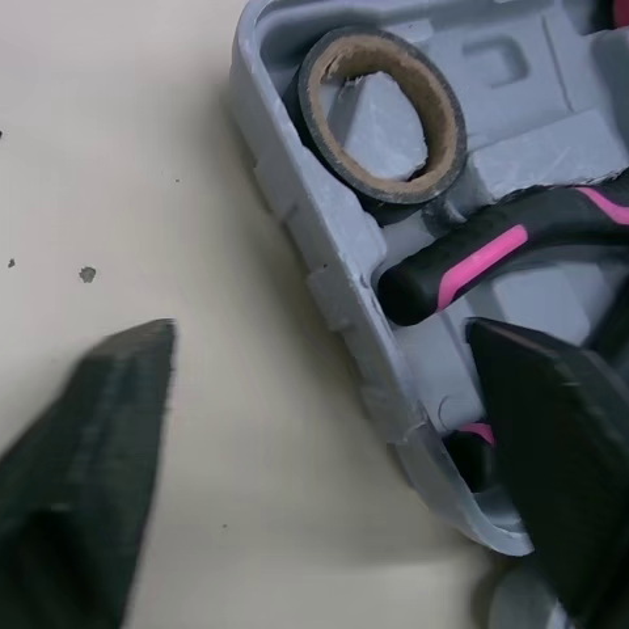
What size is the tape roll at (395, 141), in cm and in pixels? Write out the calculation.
Real span ≈ 4.1 cm
Endpoints: (336, 30), (428, 201)
Apparent span = √((428 − 336)² + (201 − 30)²) = 194 px
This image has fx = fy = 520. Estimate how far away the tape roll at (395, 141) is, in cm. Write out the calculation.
Distance from the camera = focal length × real span ÷ apparent span = 520 × 4.1 ÷ 194 = 11.0 cm
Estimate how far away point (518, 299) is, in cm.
12.6
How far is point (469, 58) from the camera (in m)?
0.132
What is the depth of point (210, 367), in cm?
10.1
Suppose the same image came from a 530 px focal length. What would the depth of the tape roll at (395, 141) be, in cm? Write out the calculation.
Distance from the camera = focal length × real span ÷ apparent span = 530 × 4.1 ÷ 194 = 11.2 cm
